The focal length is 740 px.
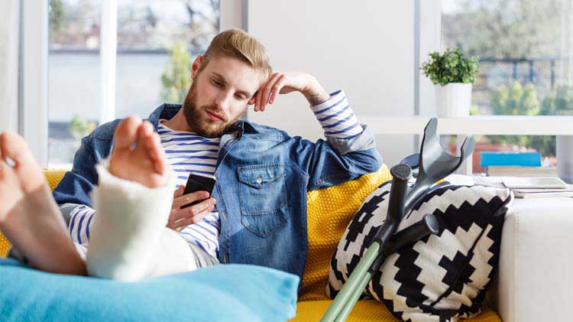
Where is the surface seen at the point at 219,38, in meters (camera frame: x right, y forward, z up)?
(-0.18, 1.93, 0.32)

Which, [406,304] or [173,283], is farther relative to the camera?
[406,304]

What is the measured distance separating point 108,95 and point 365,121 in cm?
145

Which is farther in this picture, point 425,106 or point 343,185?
point 425,106

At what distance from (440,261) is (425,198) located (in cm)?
16

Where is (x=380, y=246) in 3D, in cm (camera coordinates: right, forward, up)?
(19, 151, -18)

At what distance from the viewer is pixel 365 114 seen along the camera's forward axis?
285 centimetres

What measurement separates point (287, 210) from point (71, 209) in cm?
54

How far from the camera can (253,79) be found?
1881 millimetres

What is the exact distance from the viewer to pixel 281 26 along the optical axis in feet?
9.32

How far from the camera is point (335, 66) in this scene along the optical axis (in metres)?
2.85

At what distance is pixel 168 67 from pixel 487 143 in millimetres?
1547

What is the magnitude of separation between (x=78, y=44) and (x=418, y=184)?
2.48 meters

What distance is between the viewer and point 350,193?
195 cm

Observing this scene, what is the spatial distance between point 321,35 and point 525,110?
0.93 metres

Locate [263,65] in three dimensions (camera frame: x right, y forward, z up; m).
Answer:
(-0.06, 1.90, 0.25)

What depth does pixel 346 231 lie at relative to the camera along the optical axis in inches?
70.9

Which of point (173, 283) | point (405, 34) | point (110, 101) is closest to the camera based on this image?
point (173, 283)

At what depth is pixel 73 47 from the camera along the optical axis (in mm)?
3596

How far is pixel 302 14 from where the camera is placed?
9.31ft

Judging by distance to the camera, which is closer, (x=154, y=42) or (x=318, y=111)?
(x=318, y=111)

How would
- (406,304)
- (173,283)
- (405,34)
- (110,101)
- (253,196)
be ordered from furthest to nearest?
1. (110,101)
2. (405,34)
3. (253,196)
4. (406,304)
5. (173,283)

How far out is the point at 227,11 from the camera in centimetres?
305
